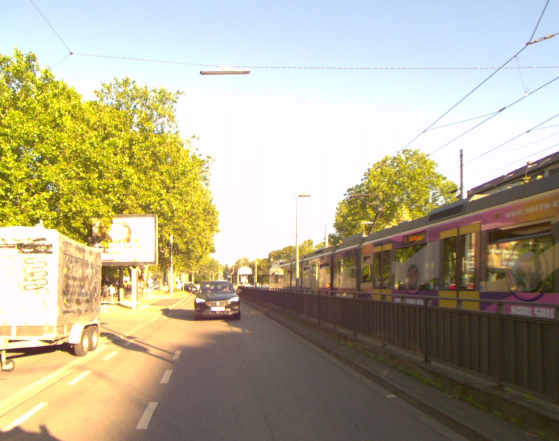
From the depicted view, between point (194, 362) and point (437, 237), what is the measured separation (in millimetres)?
6761

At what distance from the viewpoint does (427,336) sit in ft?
18.6

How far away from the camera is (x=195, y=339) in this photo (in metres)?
11.2

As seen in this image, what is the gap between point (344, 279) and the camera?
58.0 ft

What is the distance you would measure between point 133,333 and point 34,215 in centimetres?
864

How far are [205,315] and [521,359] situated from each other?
1228cm

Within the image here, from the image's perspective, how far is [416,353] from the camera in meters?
5.99

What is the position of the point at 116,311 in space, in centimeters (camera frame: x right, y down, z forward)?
(-854, 467, 1963)

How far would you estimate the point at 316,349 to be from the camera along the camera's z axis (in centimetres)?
912

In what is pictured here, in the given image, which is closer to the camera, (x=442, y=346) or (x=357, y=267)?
(x=442, y=346)

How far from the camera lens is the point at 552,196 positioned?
7891mm

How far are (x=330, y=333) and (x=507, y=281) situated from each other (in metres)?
3.82

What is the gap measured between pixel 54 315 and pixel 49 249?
1.23 metres

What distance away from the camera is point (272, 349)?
377 inches

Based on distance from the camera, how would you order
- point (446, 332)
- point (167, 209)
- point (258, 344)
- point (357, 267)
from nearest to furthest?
1. point (446, 332)
2. point (258, 344)
3. point (357, 267)
4. point (167, 209)

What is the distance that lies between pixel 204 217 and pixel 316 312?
96.8 feet

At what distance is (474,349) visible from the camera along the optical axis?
4.73 m

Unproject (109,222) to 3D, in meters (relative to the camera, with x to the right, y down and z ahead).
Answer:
(-8.77, 0.06, 19.85)

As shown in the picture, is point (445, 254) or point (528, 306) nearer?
point (528, 306)

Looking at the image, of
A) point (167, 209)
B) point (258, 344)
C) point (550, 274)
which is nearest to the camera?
point (550, 274)

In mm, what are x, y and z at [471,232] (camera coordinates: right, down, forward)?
(3994, 328, 9627)

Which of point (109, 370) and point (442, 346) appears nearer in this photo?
point (442, 346)

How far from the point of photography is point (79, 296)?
7980mm
